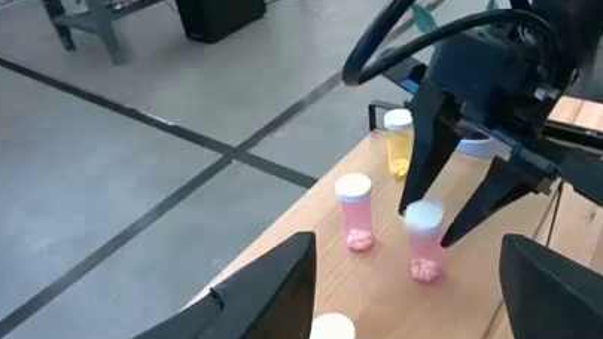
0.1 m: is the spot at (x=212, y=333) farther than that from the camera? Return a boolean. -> false
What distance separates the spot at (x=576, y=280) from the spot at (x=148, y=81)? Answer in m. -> 3.22
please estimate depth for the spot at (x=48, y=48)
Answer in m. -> 3.77
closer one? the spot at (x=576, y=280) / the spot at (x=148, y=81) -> spot at (x=576, y=280)
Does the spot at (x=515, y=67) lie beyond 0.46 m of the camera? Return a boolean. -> false
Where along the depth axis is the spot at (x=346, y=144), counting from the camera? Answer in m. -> 2.27
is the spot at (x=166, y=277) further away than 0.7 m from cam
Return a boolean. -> true
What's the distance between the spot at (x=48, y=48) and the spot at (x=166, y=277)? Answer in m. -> 2.70
